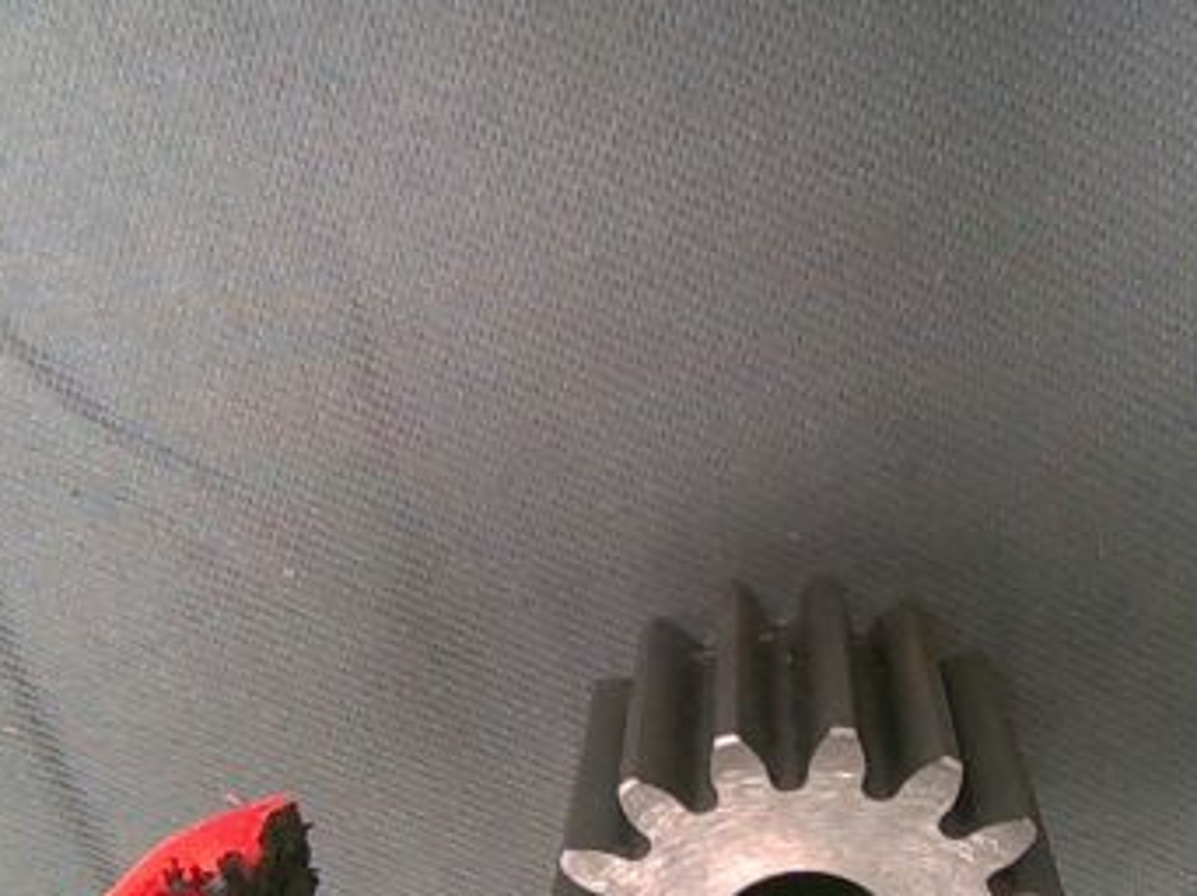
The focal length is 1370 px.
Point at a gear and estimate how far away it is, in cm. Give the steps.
Pixel: (810, 890)
Edge pixels: (572, 819), (1058, 888)
Span in the image = sqrt((1058 - 572)^2 + (888 - 819)^2) = 491 px
Actual span ≈ 4.1 cm
Distance from the camera = focal length * actual span / span in the image = 1370 * 4.1 / 491 = 11.4 cm
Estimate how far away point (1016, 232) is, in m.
0.11
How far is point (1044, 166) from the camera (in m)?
0.11
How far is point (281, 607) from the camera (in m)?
0.13
